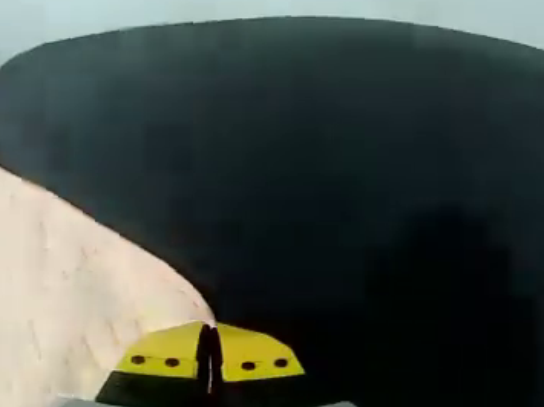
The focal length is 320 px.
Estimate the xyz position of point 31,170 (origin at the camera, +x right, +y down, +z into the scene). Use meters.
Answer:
(-0.204, -0.024, 0.220)

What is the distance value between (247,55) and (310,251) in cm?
22.1

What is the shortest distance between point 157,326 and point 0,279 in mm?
123

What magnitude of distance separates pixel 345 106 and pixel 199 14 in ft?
1.02

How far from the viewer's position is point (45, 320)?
130mm

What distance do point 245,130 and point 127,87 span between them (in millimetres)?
160

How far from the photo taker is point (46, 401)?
0.335 ft

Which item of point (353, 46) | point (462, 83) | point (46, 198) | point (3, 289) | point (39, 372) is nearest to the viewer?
point (39, 372)

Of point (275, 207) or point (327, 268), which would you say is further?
point (275, 207)

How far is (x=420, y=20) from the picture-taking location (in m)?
0.31

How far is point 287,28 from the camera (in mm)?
326

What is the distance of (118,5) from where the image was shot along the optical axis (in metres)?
0.42

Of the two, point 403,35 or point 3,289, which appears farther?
point 403,35

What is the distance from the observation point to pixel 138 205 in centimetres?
18.1

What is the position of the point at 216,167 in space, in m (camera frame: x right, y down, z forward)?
(-0.033, -0.022, 0.194)

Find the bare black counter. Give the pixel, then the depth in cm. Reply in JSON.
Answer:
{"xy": [371, 188], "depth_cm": 16.9}

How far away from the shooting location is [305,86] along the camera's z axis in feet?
0.79

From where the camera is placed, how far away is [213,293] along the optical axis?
14.0cm
